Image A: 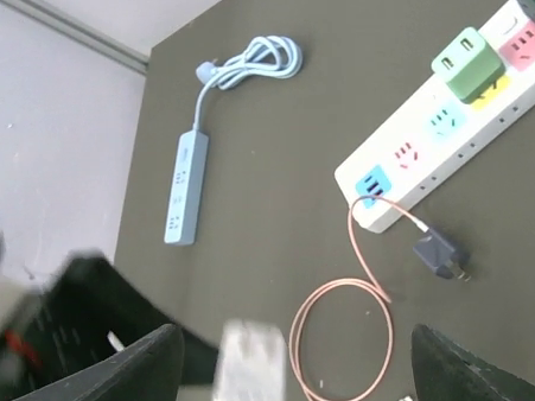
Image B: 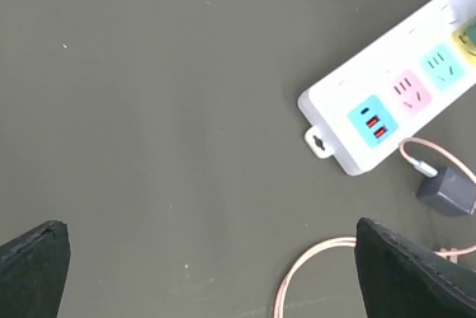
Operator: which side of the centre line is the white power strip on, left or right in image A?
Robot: Right.
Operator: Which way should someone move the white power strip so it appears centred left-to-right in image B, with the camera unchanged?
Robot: Left.
